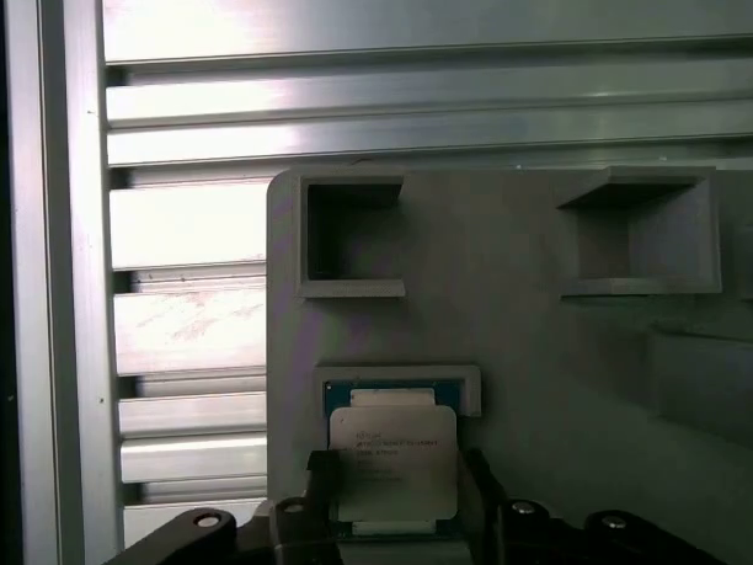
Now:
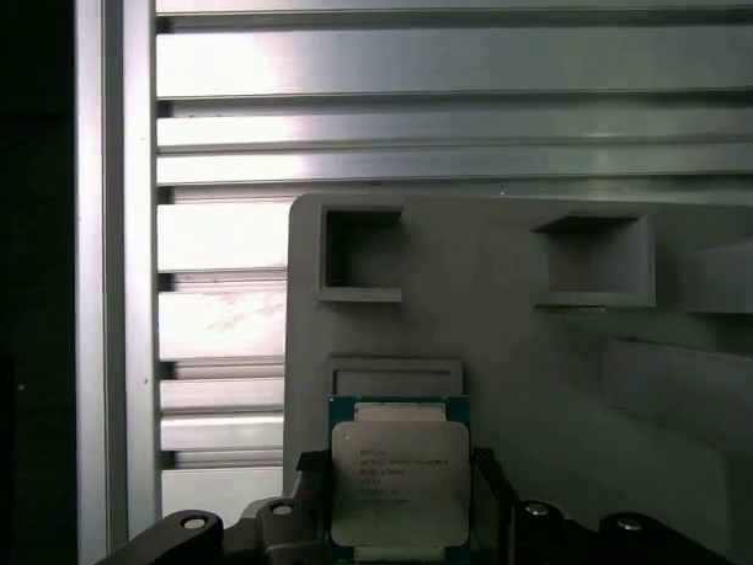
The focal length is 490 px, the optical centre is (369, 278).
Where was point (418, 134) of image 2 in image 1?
[418, 98]
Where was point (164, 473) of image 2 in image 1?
[126, 509]
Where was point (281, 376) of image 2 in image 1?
[262, 389]
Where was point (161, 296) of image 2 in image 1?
[117, 298]
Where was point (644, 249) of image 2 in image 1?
[703, 222]
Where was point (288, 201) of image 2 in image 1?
[265, 181]
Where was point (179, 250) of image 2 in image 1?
[136, 243]
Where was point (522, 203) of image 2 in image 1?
[544, 175]
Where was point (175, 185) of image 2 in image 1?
[130, 166]
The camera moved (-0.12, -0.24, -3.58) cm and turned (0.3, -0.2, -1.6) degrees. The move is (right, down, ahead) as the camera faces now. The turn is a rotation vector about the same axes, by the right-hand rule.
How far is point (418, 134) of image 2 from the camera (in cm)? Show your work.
Match in image 1: (418, 98)
Lens distortion: small
With the camera's turn undone = (418, 98) rotated by (-0.3, 0.2, 1.6) degrees = (425, 102)
Parallax in y = 102 - 134 = -32 px
Pixels from centre = 102 - 278 = -176 px
Depth = (focal length * move down - pixels from centre * move ahead) / parallax = (490 * (-0.24) - (-176) * (-3.58)) / (-32) = (-117.6 - 630.08) / (-32) = -747.68 / (-32) = 23.4 cm
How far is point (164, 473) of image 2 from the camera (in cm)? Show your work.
Match in image 1: (126, 509)
Lens distortion: small
With the camera's turn undone = (126, 509) rotated by (-0.3, 0.2, 1.6) degrees = (121, 505)
Parallax in x = 121 - 164 = -43 px
Pixels from centre = 121 - 369 = -248 px
Depth = (focal length * move right - pixels from centre * move ahead) / parallax = (490 * (-0.12) - (-248) * (-3.58)) / (-43) = (-58.8 - 887.84) / (-43) = -946.64 / (-43) = 22.0 cm
